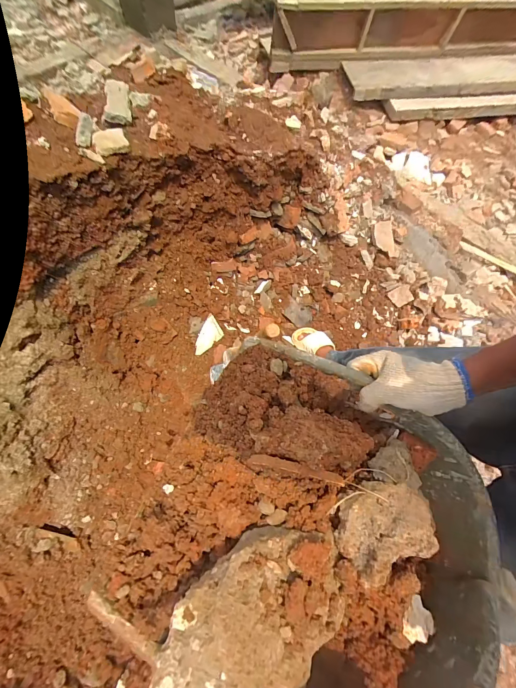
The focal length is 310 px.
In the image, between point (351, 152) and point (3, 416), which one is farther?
point (351, 152)

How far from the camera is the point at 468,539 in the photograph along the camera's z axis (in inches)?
16.11

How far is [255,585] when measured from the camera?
0.259m

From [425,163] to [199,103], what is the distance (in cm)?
165.2

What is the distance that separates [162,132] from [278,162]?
39.7cm

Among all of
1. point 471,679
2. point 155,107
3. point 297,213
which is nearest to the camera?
point 471,679

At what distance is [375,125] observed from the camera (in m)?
2.326

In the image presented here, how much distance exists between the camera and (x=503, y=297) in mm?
1618

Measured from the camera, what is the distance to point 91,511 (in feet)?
3.434

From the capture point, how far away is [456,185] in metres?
2.072

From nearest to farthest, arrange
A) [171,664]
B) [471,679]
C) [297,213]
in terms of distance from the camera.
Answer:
[171,664] < [471,679] < [297,213]

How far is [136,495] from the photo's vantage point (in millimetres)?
1067

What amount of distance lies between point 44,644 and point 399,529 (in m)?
1.247

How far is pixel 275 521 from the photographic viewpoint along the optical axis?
31.4 cm

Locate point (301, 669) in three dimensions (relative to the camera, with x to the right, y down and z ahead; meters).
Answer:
(0.036, 0.267, 0.255)

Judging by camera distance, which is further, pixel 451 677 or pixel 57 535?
pixel 57 535

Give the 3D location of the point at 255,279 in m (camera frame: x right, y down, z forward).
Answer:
(-0.011, -0.272, 1.319)

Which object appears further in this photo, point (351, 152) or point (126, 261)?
point (351, 152)

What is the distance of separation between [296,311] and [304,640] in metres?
1.147

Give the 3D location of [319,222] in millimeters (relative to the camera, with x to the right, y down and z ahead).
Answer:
(255, -505, 1293)

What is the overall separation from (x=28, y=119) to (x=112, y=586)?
3.605 feet

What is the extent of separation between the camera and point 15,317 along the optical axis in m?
0.871

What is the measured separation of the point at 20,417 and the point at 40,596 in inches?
22.27
